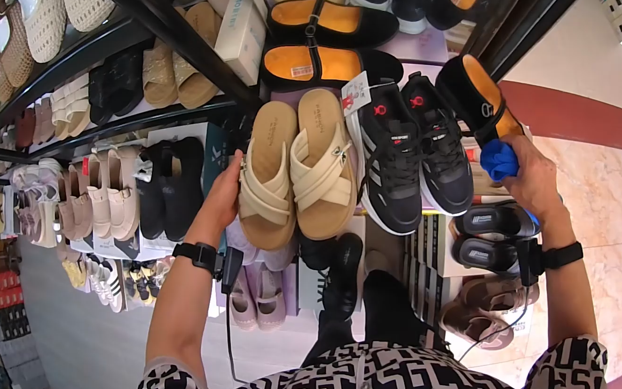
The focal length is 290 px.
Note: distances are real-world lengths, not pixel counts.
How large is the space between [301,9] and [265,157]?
29.4cm

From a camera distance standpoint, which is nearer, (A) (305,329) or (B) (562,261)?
(B) (562,261)

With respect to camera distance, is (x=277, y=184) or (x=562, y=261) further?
(x=277, y=184)

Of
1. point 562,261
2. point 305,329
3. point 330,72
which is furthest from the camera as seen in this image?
point 305,329

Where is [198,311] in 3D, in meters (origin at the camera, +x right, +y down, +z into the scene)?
(-0.156, 0.155, 0.346)

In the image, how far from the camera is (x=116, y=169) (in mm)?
630

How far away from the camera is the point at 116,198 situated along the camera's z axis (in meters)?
0.602

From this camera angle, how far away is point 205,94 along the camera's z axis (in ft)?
1.533

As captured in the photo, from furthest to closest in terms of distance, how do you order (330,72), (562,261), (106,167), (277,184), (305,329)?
(305,329), (106,167), (330,72), (277,184), (562,261)

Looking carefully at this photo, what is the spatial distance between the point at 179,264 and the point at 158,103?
1.044 feet

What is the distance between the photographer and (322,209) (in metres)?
0.460

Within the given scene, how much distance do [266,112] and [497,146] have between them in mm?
375

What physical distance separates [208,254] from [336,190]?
0.708ft

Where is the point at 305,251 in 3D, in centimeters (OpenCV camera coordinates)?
(-1.5, 13.7, 68.7)

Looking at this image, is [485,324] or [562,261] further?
[485,324]

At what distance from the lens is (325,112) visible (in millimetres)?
469

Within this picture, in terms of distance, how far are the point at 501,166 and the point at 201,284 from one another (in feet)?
1.482

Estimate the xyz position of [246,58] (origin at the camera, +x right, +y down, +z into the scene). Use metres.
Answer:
(-0.103, -0.210, 0.404)

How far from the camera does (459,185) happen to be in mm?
435

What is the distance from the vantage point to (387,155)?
39.9 centimetres

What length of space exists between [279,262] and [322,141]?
351 mm

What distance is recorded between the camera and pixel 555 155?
44.25 inches

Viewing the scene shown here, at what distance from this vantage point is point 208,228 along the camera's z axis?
1.348 feet
